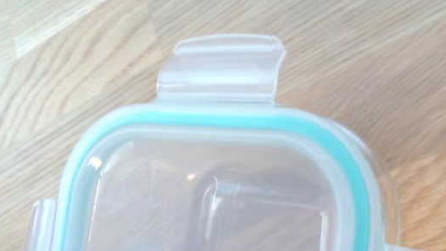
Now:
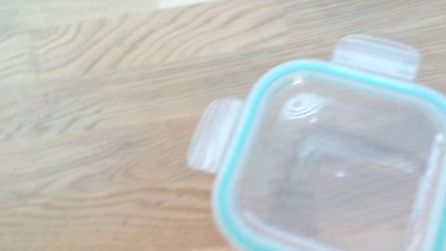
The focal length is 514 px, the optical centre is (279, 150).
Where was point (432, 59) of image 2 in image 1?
[353, 20]
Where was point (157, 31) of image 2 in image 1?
[20, 90]
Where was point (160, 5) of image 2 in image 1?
[17, 54]
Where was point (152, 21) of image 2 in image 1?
[13, 79]
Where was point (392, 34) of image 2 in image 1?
out of view
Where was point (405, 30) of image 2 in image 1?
out of view
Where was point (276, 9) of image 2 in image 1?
[138, 13]
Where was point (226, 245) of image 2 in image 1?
out of view
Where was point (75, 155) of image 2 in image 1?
out of view
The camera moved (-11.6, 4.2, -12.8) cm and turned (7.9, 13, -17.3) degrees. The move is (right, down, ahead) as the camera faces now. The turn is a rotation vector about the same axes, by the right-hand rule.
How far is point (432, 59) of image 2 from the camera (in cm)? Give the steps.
Same point in image 1: (353, 20)
Lens distortion: small
Corrected for the turn = (353, 20) rotated by (-7.9, -13, 17.3) degrees = (261, 103)
Disparity in x = 261 - 432 = -171 px
Pixels from centre = 261 - 279 = -18 px
Depth = (focal length * move right - pixels from centre * move ahead) / disparity = (514 * (-11.6) - (-18) * (-12.8)) / (-171) = (-5962.4 - 230.4) / (-171) = -6192.8 / (-171) = 36.2 cm
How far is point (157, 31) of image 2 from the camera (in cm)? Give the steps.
Same point in image 1: (20, 90)
Lens distortion: small
Corrected for the turn = (20, 90) rotated by (-7.9, -13, 17.3) degrees = (-115, 54)
Disparity in x = -115 - 157 = -272 px
Pixels from centre = -115 - 279 = -394 px
Depth = (focal length * move right - pixels from centre * move ahead) / disparity = (514 * (-11.6) - (-394) * (-12.8)) / (-272) = (-5962.4 - 5043.2) / (-272) = -11005.6 / (-272) = 40.5 cm
